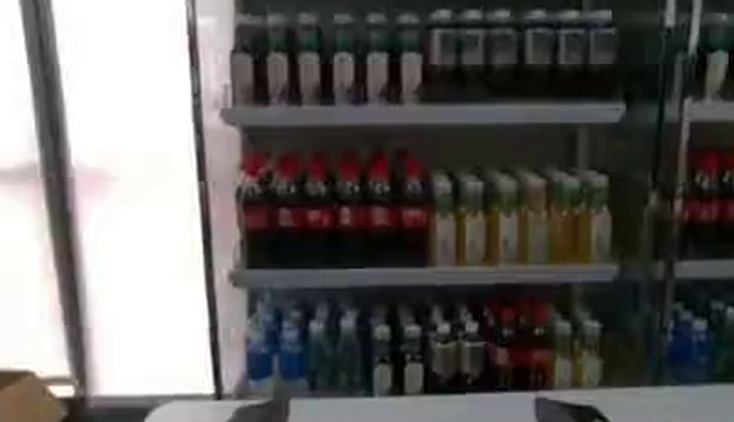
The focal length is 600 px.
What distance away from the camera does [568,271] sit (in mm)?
1355

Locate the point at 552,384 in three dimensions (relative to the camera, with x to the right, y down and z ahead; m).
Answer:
(0.447, 0.418, 1.408)

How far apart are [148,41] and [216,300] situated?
1.01 metres

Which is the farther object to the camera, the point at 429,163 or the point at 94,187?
the point at 94,187

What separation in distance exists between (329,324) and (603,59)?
2.864 ft

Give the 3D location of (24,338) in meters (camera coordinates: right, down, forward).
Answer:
(-1.169, 0.439, 2.044)

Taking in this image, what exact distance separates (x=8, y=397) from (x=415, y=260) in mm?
1328

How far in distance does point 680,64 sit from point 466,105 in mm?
426

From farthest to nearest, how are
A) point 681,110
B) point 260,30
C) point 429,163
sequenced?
1. point 429,163
2. point 260,30
3. point 681,110

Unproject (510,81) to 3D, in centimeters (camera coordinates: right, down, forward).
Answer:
(32.9, -29.3, 139.7)

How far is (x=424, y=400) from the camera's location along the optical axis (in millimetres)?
600

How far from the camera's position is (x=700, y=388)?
0.62 metres

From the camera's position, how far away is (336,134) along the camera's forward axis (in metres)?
1.64

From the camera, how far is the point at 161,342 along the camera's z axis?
2038mm

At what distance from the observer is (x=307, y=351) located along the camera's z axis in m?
1.39

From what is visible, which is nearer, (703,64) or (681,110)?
(681,110)

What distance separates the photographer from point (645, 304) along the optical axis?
128.5 cm

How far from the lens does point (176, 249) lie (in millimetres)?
1997

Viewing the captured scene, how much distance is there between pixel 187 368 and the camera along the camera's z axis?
2.05 m

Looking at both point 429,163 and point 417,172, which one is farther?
point 429,163

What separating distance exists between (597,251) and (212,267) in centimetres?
86.7

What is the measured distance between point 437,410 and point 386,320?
0.91 meters

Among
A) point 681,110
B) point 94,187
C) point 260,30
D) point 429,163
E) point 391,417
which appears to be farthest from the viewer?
point 94,187
